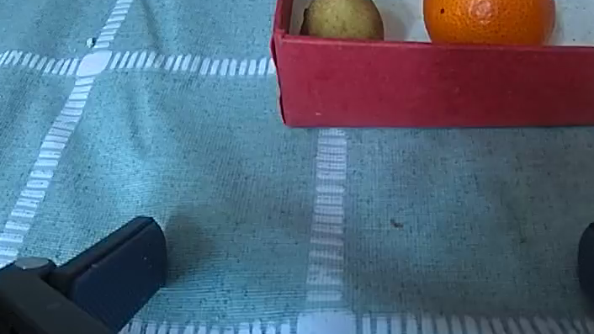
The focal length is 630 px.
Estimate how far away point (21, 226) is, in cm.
15.5
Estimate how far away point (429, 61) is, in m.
0.171
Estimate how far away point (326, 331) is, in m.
0.134
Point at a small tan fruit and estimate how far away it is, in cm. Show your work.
Pixel: (341, 12)
Edge pixels: (306, 9), (379, 13)
Apparent size = √((379 - 306)² + (13 - 9)²) = 73 px
Actual size ≈ 2.3 cm
Depth = focal length · actual size / apparent size = 630 · 2.3 / 73 = 19.8 cm
